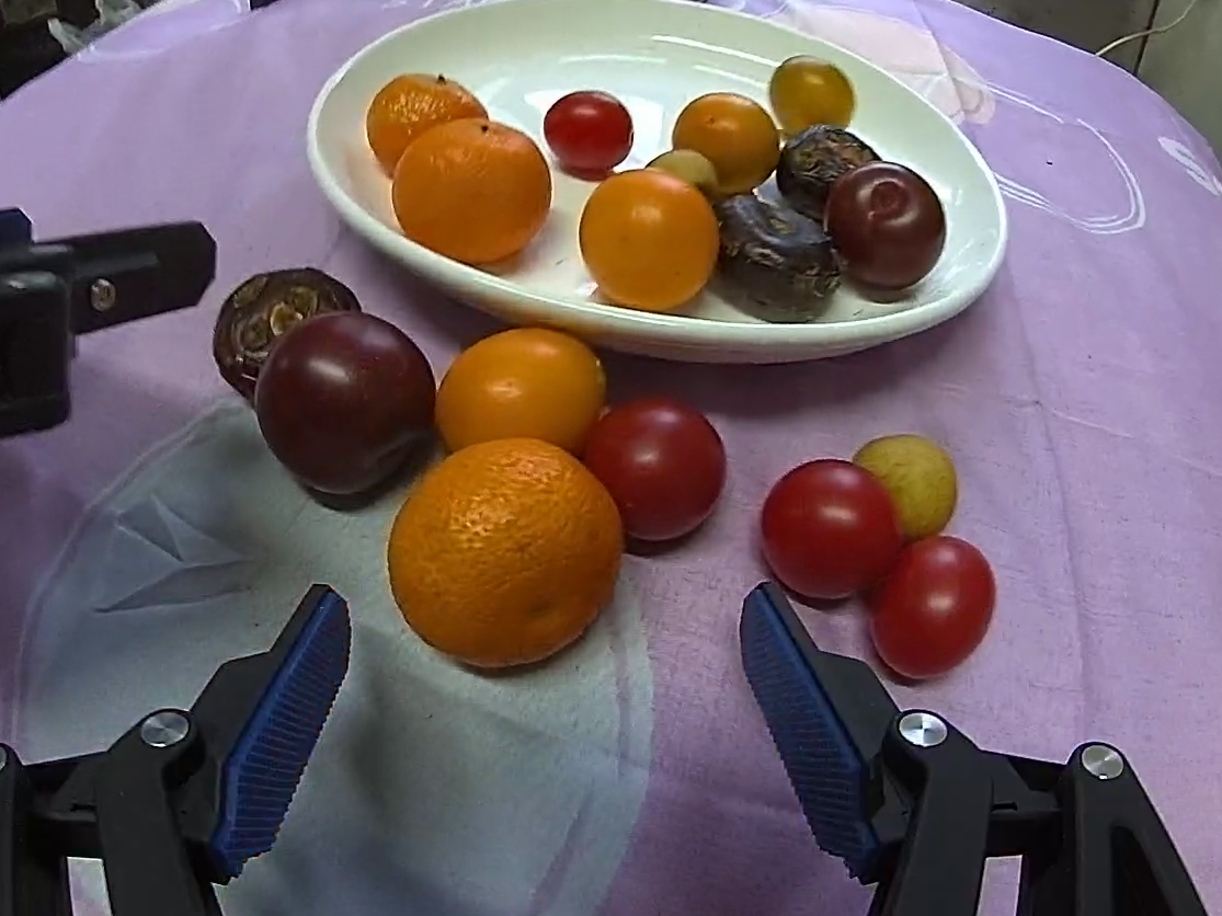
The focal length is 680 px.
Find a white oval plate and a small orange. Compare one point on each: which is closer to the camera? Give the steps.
White oval plate: at (528, 52), depth ≈ 28.6 cm
Small orange: at (503, 551), depth ≈ 11.1 cm
Compare the depths: 11.1 < 28.6
Closer: small orange
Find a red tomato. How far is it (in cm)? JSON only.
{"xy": [936, 600], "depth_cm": 11.3}
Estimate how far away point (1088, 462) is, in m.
0.155
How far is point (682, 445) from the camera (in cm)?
13.6
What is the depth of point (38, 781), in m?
0.061
